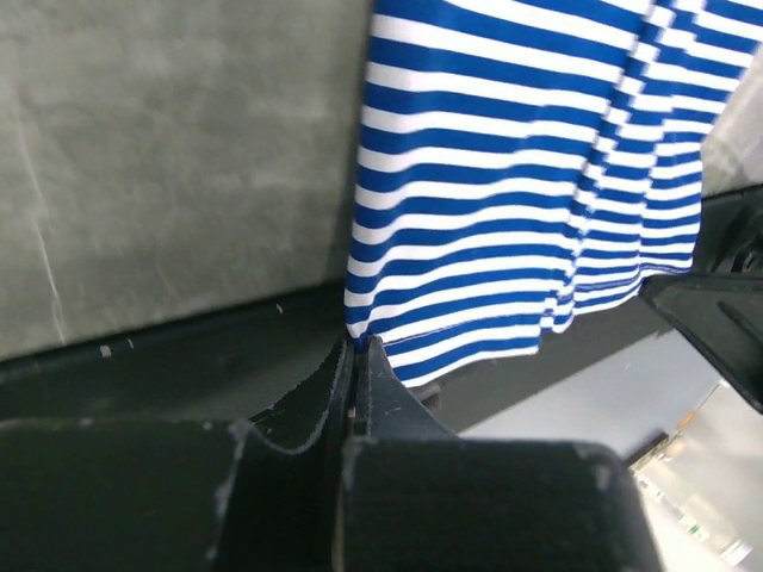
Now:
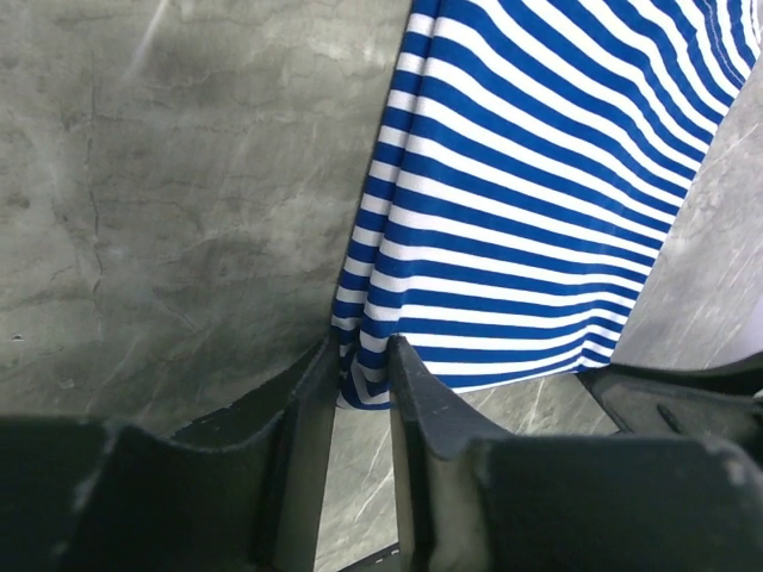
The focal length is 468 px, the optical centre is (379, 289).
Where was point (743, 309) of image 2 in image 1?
out of view
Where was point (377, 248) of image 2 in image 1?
moved
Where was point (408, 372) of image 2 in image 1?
on the gripper
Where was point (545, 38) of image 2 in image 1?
out of view
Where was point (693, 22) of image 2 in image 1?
out of view
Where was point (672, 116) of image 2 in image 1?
out of view
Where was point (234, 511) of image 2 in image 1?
on the gripper
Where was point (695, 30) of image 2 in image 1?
out of view
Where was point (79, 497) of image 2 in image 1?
on the gripper
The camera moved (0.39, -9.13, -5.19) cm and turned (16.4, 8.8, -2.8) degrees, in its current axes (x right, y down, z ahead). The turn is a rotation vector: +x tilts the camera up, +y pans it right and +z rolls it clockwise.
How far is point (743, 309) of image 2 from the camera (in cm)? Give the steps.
In image 1: out of view, so can't triangulate
Depth ~ 55.6 cm
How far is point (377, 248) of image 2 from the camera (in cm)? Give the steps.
In image 1: it moved, so can't triangulate
Depth ~ 14.0 cm
